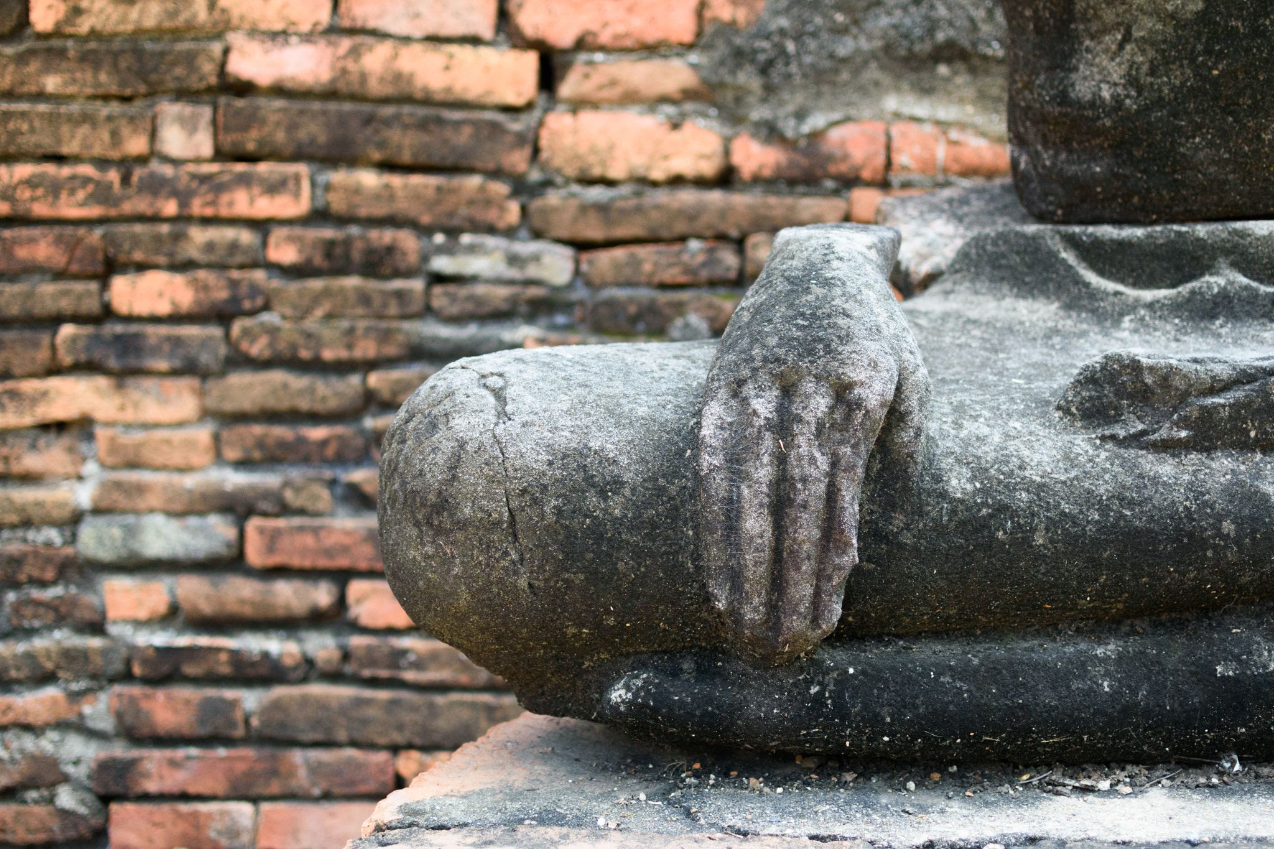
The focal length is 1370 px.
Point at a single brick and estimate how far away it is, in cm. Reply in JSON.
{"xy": [674, 214], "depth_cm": 125.0}
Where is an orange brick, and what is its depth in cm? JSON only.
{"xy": [384, 69], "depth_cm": 122.7}
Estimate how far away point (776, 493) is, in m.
0.750
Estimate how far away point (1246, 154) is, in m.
0.891
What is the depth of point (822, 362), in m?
0.757
